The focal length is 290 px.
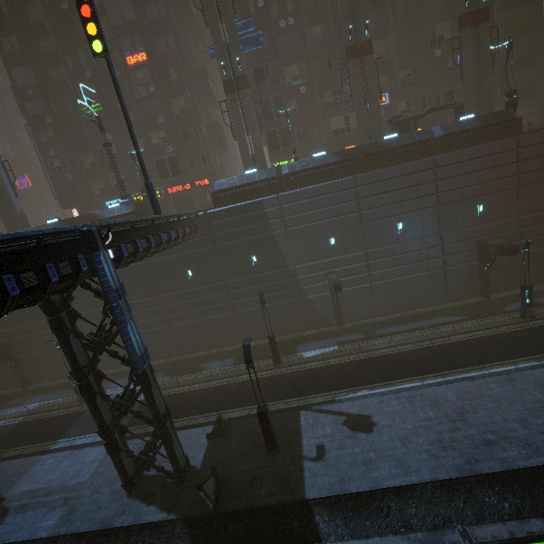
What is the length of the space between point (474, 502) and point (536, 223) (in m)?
21.5

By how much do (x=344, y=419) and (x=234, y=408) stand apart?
6789 mm

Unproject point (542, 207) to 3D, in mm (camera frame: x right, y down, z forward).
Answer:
(21042, -5027, 22077)

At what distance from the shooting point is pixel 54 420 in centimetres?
2130

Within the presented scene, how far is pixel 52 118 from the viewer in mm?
31574

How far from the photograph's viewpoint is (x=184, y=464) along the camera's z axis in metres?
13.8

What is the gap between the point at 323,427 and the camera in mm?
14608

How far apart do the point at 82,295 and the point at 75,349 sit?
52.7 feet

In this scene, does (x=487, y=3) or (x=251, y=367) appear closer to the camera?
(x=251, y=367)

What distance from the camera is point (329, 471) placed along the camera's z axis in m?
12.3

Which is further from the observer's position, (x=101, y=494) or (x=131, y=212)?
(x=131, y=212)

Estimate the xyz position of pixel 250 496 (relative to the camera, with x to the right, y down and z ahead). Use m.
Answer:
(-0.88, 9.38, 12.07)

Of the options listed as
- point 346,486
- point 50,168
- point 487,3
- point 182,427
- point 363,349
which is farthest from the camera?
point 50,168

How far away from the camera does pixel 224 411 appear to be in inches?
697

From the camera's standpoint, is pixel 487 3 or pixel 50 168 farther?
pixel 50 168

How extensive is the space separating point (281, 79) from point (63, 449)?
1383 inches

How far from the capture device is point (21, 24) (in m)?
30.0

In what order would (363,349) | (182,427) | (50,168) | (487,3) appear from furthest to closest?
(50,168) → (487,3) → (363,349) → (182,427)

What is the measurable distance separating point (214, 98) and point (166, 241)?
1057 inches

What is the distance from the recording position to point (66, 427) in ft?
65.8

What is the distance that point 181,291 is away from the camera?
25.2m

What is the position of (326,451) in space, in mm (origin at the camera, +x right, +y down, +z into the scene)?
(2529, 8264, 13258)

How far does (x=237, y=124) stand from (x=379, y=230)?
1542cm
